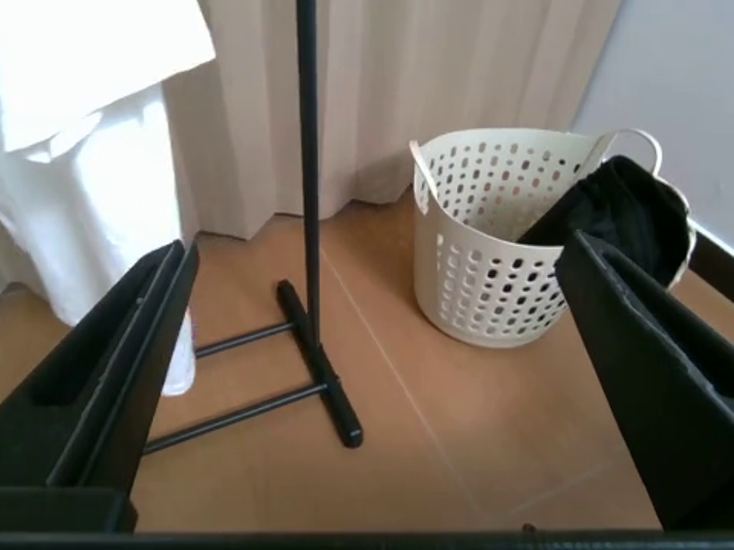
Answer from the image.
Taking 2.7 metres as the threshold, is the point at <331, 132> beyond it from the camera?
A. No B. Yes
A.
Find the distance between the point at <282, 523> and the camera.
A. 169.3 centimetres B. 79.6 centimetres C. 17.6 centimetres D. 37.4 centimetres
B.
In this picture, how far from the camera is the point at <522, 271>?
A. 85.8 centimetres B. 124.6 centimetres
A.
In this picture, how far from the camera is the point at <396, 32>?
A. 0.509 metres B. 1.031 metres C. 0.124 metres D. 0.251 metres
B.
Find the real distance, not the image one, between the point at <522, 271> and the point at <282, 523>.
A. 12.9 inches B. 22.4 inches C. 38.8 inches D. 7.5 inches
B.
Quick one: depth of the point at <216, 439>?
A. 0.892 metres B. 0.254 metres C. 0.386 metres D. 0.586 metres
A.
